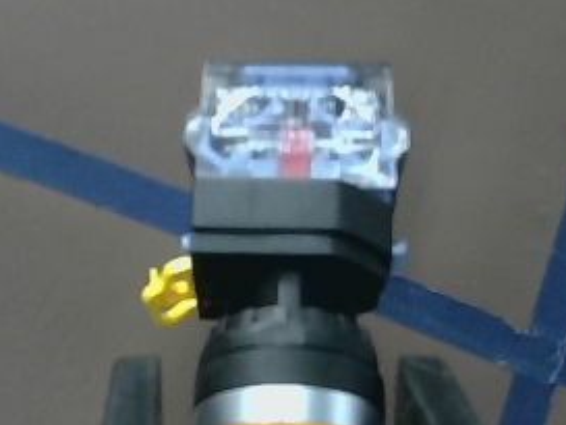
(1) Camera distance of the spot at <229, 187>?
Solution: roughly 5.9 inches
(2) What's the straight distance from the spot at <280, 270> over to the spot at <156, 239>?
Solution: roughly 2.4 inches
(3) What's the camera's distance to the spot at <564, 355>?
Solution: roughly 8.4 inches
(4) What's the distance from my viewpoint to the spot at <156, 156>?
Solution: roughly 8.0 inches
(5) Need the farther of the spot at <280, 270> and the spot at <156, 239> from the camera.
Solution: the spot at <156, 239>
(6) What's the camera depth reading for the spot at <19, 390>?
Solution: roughly 7.4 inches
